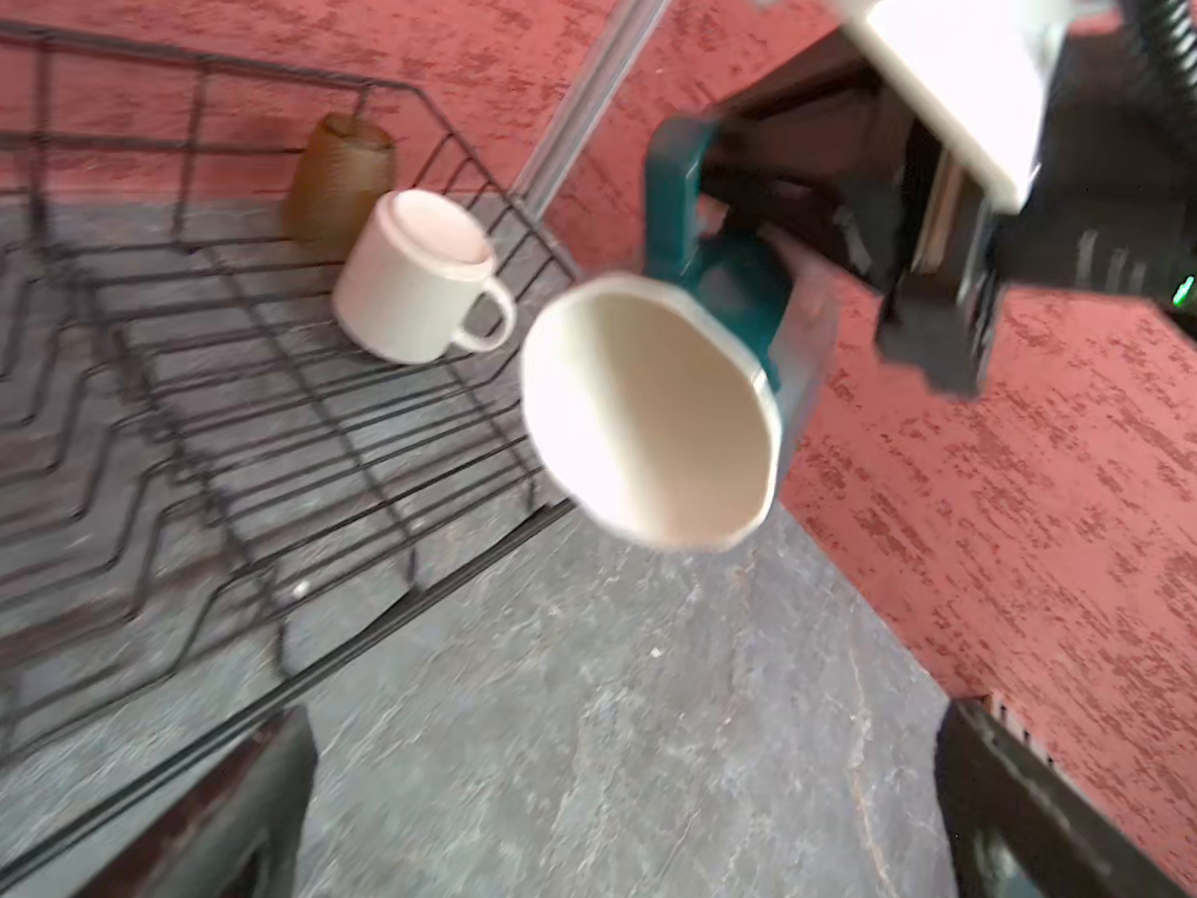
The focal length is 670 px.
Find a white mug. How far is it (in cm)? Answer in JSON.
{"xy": [416, 275], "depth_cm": 42.0}
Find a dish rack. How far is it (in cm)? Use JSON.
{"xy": [59, 473], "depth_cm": 31.3}
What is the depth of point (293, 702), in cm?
31.2
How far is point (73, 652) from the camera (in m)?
0.28
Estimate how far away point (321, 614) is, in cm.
34.5
